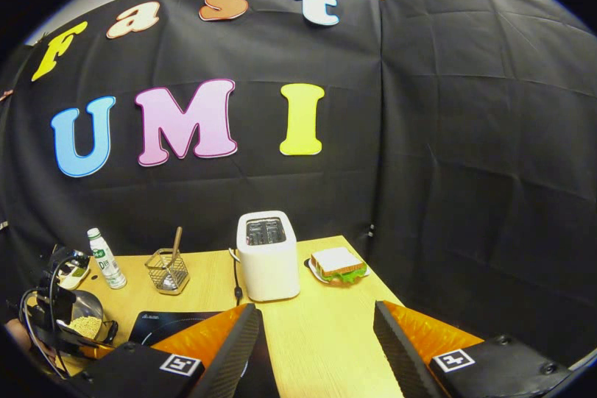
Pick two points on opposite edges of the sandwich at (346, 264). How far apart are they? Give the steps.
Physical size ≈ 12.9 cm
Opposite edges: (314, 266), (365, 264)
Apparent size = sqrt((365 - 314)^2 + (266 - 264)^2) = 51 px
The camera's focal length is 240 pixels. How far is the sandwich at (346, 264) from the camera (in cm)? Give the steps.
Depth = focal length * physical size / apparent size = 240 * 12.9 / 51 = 60.7 cm
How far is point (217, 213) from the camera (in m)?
0.869
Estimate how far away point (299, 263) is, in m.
0.681
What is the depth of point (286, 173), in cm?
93.0
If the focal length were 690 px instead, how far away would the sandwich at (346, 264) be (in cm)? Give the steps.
Depth = focal length * physical size / apparent size = 690 * 12.9 / 51 = 174.5 cm
